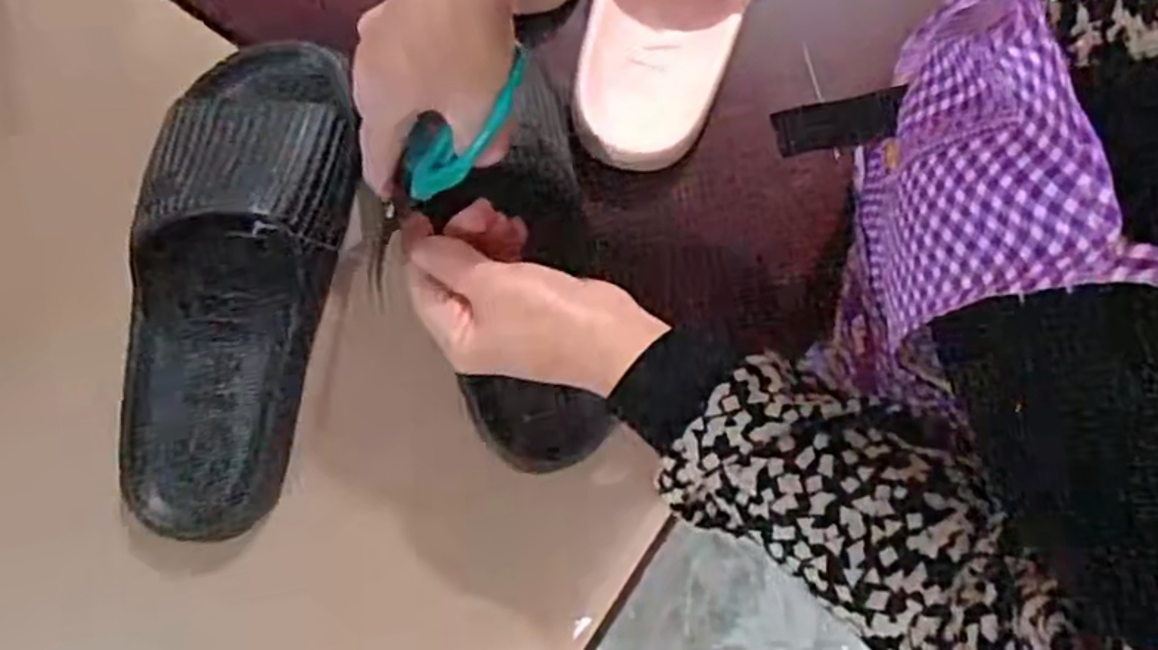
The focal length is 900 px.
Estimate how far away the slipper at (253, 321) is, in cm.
49.7
